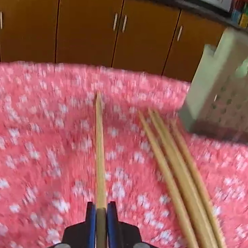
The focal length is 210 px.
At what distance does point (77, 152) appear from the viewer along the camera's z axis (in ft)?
0.652

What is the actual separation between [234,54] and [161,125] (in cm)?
12.6

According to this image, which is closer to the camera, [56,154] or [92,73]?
[56,154]

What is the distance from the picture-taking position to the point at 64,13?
1.093 metres

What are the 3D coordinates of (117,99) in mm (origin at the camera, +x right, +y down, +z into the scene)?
(-8, -35, 290)

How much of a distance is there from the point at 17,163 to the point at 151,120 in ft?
0.555

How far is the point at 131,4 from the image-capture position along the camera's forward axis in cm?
113.2

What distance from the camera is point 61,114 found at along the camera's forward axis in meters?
0.238

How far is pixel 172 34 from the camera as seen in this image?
1.300 meters

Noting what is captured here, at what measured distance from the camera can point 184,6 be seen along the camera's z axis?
117.9 cm

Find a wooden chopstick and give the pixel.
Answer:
(100, 153)

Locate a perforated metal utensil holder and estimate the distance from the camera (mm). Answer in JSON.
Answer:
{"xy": [234, 95], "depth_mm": 232}

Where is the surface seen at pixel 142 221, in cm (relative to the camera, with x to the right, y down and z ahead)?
(1.6, 7.8, 15.6)

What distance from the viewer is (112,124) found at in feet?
0.801

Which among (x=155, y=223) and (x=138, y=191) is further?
(x=138, y=191)

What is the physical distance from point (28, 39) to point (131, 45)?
65.7 cm

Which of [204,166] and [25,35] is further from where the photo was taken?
[25,35]

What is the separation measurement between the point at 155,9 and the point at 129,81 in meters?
1.082

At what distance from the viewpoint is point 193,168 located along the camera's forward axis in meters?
0.212
